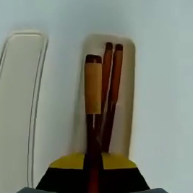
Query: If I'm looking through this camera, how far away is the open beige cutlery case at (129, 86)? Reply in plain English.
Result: Roughly 15.5 cm.
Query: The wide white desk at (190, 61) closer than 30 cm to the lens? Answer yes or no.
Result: yes
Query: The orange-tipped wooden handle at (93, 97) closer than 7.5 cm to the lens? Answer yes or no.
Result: no
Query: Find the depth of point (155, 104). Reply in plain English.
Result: It's about 15.5 cm away.
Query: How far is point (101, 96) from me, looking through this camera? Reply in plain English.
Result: 13.8 cm.
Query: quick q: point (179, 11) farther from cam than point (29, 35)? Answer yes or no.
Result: yes
